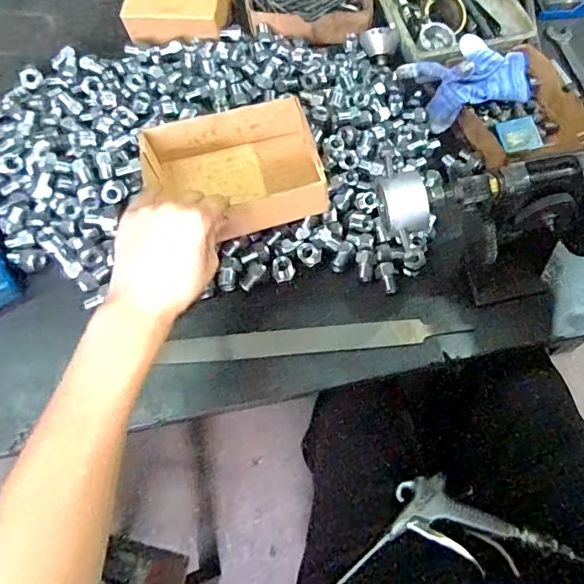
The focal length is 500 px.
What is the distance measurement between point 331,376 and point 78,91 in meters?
0.453

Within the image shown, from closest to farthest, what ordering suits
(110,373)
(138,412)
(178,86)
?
(110,373) → (138,412) → (178,86)

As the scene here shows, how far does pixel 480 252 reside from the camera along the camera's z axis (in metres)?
0.495

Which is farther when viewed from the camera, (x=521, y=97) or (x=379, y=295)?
(x=521, y=97)

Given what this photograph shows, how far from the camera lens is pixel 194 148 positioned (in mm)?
514

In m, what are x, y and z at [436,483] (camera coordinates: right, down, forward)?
(0.163, 0.208, 0.577)

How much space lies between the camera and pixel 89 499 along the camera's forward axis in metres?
0.332

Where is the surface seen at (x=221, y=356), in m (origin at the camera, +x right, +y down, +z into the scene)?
(-0.061, 0.055, 0.502)

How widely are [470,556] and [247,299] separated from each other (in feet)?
1.089

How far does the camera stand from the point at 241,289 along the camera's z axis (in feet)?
1.676

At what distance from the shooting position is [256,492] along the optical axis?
101.5cm

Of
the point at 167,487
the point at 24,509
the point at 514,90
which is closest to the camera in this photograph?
the point at 24,509

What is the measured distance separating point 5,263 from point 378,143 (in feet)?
1.292

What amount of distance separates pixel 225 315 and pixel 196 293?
0.365 ft

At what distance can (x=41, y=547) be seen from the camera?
1.019 ft

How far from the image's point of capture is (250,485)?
1020mm

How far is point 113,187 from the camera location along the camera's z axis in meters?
0.544

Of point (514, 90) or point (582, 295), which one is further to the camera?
point (514, 90)

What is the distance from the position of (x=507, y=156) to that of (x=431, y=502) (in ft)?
1.269

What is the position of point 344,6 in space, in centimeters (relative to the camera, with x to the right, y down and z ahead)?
(7.3, -41.0, 66.2)

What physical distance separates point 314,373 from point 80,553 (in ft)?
0.772

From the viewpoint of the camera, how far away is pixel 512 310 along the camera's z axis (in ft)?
1.621

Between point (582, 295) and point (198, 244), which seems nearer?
point (198, 244)
